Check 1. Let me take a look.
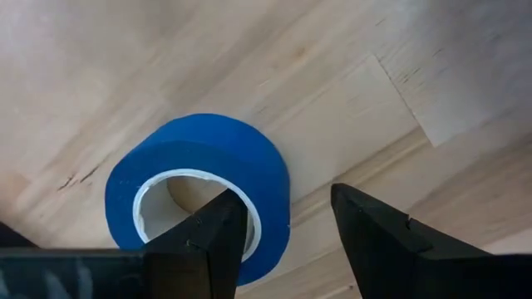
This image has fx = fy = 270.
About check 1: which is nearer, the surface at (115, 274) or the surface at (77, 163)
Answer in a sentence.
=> The surface at (115, 274) is the nearer one.
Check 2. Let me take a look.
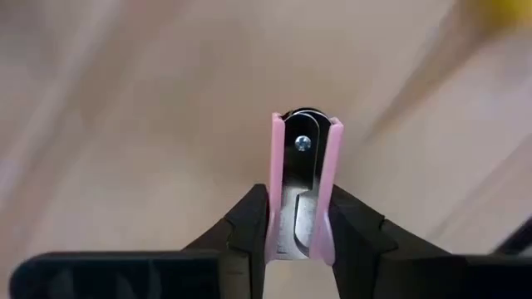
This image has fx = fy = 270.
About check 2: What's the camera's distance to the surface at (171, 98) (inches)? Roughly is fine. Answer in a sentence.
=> It's 4 inches away.
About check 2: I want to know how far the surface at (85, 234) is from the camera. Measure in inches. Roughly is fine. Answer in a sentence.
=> The camera is 4 inches from the surface at (85, 234).
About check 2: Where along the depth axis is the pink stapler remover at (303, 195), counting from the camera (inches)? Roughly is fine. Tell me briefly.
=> Close to 4 inches.
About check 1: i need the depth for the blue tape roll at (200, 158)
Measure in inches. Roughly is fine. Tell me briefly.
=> Somewhere near 3 inches.
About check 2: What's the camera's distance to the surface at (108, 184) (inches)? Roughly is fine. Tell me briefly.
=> Depth: 4 inches.
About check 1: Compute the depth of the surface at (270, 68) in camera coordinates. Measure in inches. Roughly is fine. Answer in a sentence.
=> It's about 3 inches away.
